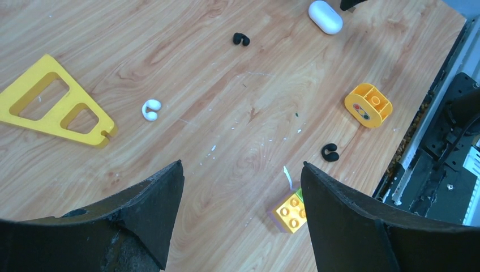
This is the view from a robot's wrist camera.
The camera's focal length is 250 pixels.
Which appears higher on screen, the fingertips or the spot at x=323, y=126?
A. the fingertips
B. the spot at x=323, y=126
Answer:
B
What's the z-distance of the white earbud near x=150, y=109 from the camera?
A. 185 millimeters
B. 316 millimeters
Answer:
B
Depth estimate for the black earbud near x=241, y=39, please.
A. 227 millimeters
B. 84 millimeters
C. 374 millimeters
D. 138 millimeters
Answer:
C
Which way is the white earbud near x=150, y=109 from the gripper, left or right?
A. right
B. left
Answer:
B
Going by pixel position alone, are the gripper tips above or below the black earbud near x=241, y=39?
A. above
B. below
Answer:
B
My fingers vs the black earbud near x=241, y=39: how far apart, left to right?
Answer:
4 millimeters to the left.
